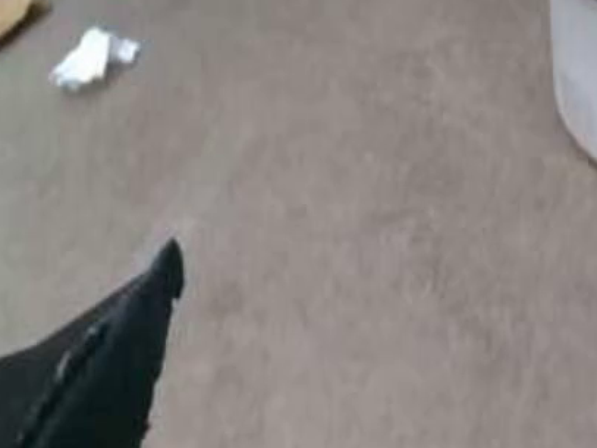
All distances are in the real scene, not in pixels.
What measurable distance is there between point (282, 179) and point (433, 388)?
25.3cm

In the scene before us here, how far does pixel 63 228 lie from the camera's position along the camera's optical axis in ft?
2.604

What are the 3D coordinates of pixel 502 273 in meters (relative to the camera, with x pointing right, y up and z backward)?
(0.178, -0.033, -0.614)

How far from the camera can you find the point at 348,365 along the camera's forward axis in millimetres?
607

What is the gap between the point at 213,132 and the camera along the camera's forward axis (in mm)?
815

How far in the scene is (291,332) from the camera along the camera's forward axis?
64.0 cm

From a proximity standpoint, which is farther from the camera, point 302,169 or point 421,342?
point 302,169

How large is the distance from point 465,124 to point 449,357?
220mm

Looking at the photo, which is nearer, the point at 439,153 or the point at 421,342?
the point at 421,342

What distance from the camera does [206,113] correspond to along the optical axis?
83.8 cm

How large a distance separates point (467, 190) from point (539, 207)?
0.230 feet

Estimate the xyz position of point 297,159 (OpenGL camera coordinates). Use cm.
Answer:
(0.1, 4.9, -76.1)

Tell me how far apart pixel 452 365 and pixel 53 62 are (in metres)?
0.627

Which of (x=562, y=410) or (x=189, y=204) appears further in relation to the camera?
(x=189, y=204)

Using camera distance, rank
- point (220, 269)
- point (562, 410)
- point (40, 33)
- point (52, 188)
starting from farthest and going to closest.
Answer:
point (40, 33), point (52, 188), point (220, 269), point (562, 410)

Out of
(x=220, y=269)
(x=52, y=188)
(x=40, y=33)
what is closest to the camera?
(x=220, y=269)

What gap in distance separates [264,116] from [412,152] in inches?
6.91

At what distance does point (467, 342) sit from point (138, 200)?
1.230 ft

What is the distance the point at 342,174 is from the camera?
0.731 metres

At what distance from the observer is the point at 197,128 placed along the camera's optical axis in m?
0.828

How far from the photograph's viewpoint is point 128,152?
2.744ft

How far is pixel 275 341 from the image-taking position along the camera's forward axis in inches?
25.21

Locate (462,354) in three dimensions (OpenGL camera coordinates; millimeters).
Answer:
(135, -81, -581)
